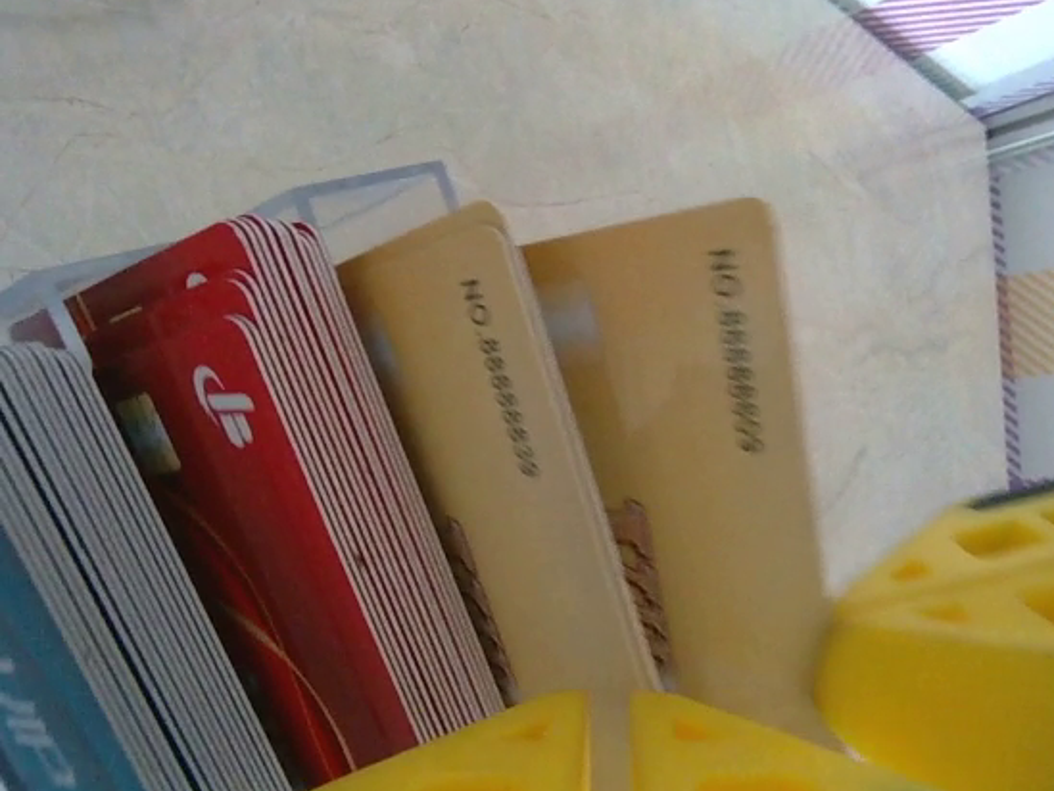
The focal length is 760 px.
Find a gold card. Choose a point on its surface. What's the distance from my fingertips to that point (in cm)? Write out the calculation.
Where the fingertips would meet: pixel (609, 731), depth ≈ 9.3 cm
Gold card: pixel (442, 298), depth ≈ 9.6 cm
Forward = object depth - fingertip depth = 9.6 - 9.3 = 0.3 cm
Right of the fingertips ≈ -2.1 cm
Down from the fingertips ≈ -5.4 cm
Straight-line distance = √(forward² + right² + down²) = √(0.3² + (-2.1)² + (-5.4)²) = 5.8 cm
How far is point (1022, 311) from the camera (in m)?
0.649
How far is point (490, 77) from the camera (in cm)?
23.9
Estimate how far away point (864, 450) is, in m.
0.411
